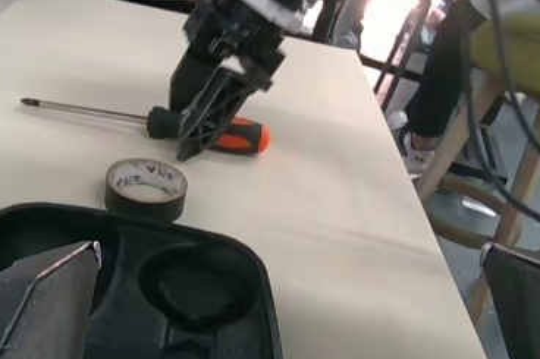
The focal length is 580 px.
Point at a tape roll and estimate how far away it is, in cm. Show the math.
Position in the image: (146, 183)
Endpoints: (104, 182), (185, 195)
Span in pixels = sqrt((185 - 104)^2 + (195 - 182)^2) = 82 px
Actual span ≈ 4.7 cm
Depth = focal length * actual span / span in pixels = 580 * 4.7 / 82 = 33.2 cm
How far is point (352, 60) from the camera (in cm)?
69.8
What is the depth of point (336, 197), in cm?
41.7
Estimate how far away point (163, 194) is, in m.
0.35
